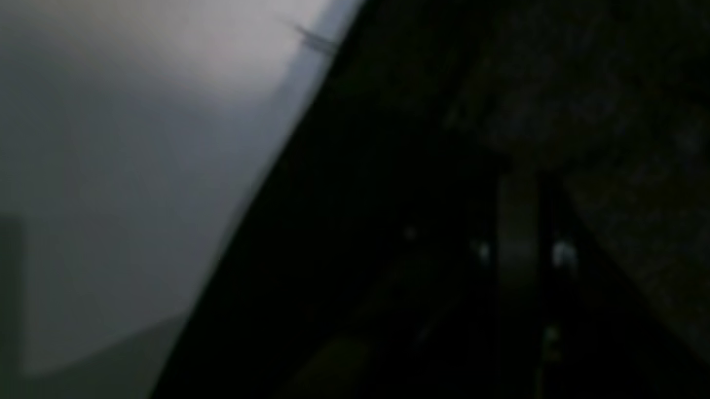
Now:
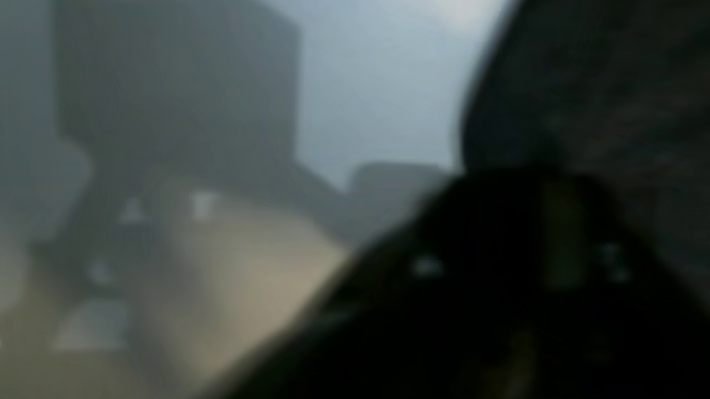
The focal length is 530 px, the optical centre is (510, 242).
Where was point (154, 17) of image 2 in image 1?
out of view
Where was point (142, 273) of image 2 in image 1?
out of view
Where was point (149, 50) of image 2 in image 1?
out of view
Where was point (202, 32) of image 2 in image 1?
out of view
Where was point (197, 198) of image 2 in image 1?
out of view
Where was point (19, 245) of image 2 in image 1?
out of view
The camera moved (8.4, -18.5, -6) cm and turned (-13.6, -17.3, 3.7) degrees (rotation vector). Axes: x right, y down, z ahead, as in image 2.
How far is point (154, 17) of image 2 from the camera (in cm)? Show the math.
Same point in image 1: out of view, so can't triangulate
Depth ≈ 11.0 cm
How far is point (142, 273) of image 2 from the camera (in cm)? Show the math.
Same point in image 1: out of view, so can't triangulate
Depth ≈ 12.6 cm
